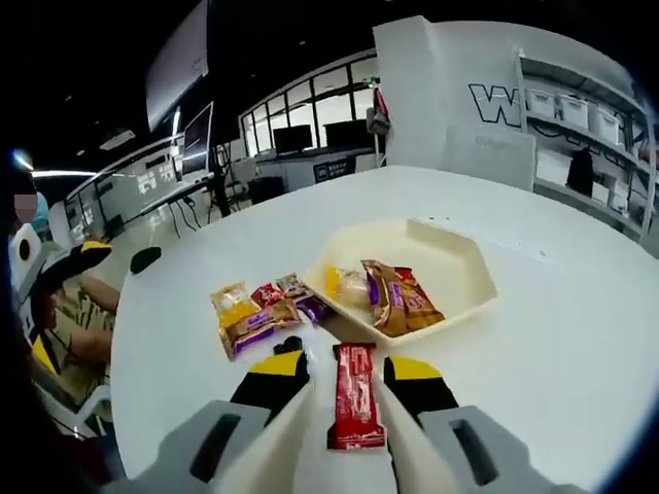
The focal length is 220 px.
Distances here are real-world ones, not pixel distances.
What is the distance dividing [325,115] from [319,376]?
14.474 ft

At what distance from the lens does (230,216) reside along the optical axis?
1.851 feet

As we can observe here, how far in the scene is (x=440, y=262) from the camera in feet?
0.873

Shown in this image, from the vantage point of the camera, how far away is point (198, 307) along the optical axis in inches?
9.43

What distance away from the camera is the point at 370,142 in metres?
2.659

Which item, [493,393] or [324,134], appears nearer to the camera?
[493,393]

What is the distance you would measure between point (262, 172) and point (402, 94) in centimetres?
204.7

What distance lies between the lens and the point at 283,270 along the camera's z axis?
29.7 cm

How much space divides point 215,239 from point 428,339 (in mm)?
459

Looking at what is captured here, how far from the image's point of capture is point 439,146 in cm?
206.8

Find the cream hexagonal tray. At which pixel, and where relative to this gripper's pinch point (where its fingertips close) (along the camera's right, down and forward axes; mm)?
(469, 270), offset (146, -41, 107)

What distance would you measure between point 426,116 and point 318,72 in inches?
101.83

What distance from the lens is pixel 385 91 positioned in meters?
2.004

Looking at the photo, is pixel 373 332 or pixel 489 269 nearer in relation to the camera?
pixel 373 332

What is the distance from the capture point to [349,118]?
3.263 meters

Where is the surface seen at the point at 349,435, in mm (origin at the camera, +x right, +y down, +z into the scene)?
(5, 100, 92)

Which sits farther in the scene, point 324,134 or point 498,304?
point 324,134

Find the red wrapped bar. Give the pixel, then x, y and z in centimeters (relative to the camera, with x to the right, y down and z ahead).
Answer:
(354, 410), at (0.8, 9.1, 10.7)

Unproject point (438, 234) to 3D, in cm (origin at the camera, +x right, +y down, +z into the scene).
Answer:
(13.7, -3.4, 28.5)
